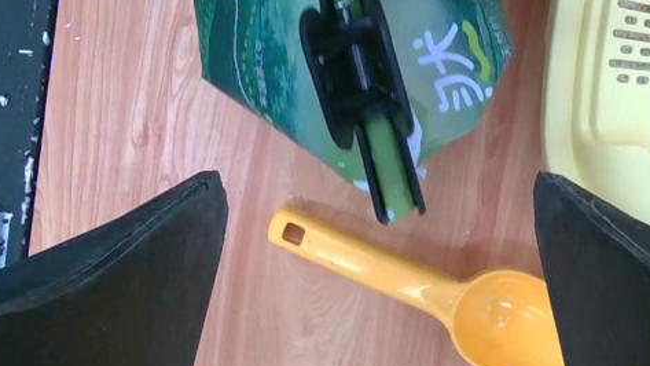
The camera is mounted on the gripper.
### Give the lateral move that would center the gripper on the black clip. No need to be exact.
2 mm left.

### Side offset from my fingertips to the yellow scoop?
A) 69 mm right B) 69 mm left
A

### How far does the litter box lip sit from the gripper fingertips?
A) 155 mm B) 238 mm
A

### How far forward of the tool tip is the yellow scoop, along the tool axis?
A) 86 mm B) 46 mm
B

### How far forward of the tool tip is the black clip, along the tool axis?
A) 28 mm B) 62 mm
A

